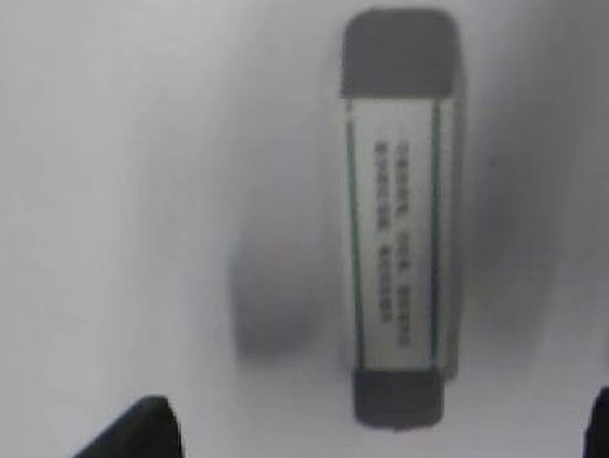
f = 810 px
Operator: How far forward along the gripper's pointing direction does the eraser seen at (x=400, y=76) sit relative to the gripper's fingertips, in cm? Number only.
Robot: 1.3
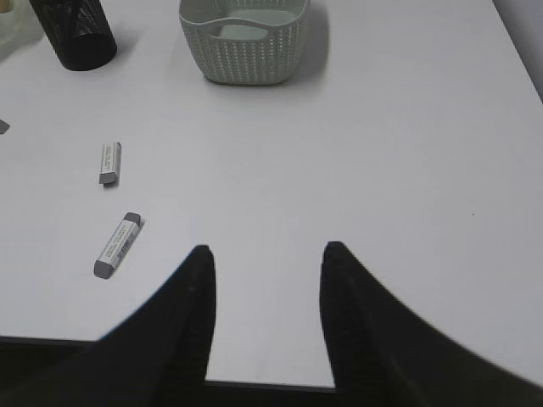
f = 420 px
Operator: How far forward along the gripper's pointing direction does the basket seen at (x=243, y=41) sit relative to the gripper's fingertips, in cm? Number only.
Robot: 39.2
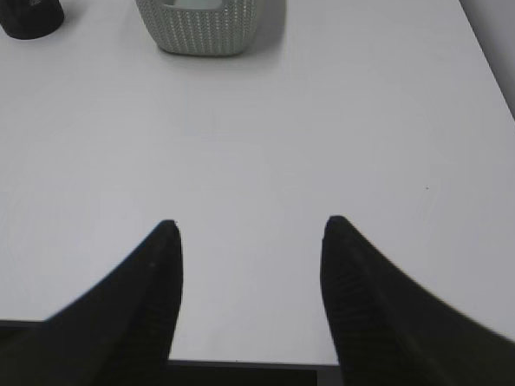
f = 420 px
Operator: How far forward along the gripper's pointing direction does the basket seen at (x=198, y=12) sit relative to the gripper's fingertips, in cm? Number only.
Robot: 39.2
